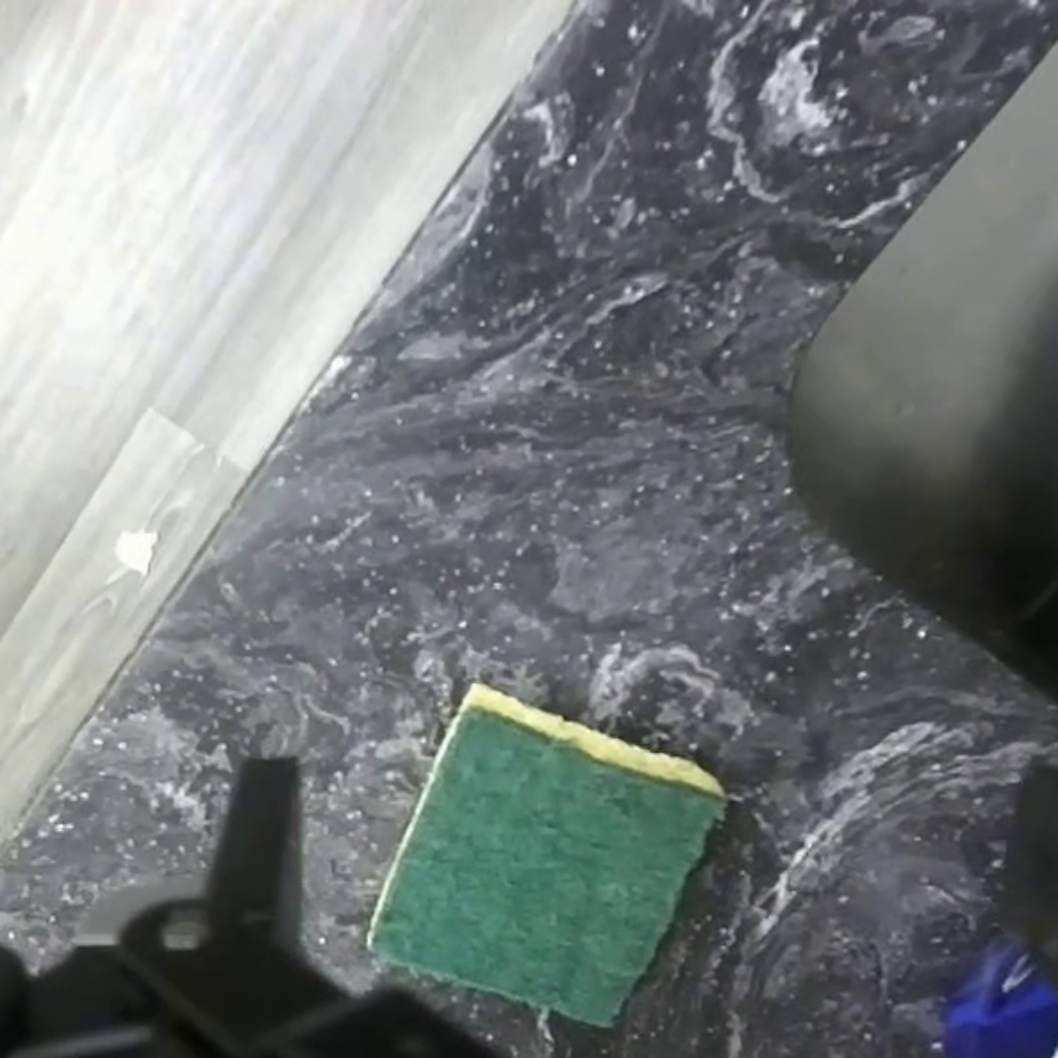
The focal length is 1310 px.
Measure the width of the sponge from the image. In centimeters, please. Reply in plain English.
Side to side, the width of the sponge is about 7.2 cm.
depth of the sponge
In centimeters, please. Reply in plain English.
The depth at the sponge is 33.4 cm.
